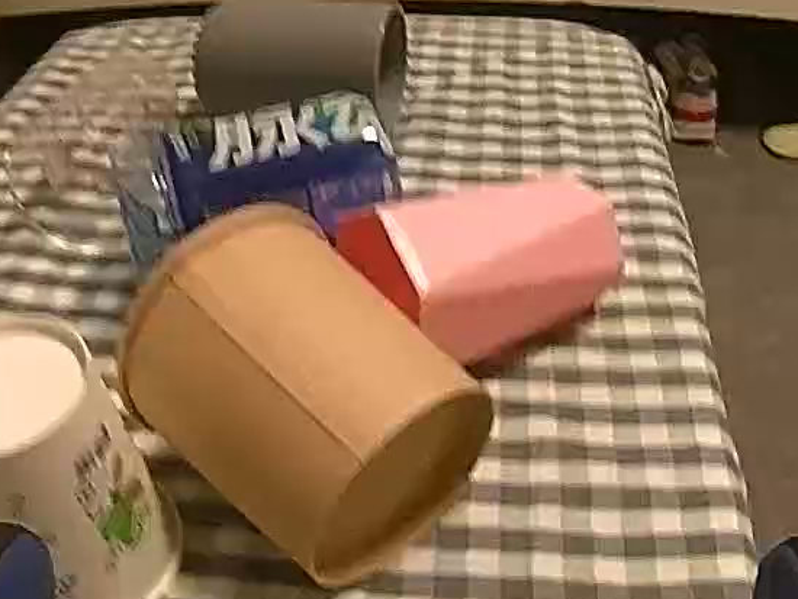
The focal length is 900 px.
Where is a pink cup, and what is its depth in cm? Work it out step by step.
Location: (496, 254)
Endpoints: (464, 188), (499, 362)
Size in the image = sqrt((499 - 464)^2 + (362 - 188)^2) = 177 px
Actual size ≈ 6.4 cm
Distance from the camera = focal length * actual size / size in the image = 900 * 6.4 / 177 = 32.5 cm
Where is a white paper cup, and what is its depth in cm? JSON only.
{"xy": [54, 486], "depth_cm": 22.0}
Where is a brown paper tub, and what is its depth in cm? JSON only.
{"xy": [301, 392], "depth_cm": 23.3}
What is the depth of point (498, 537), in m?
0.279
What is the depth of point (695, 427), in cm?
31.1
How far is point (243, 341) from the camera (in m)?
0.243
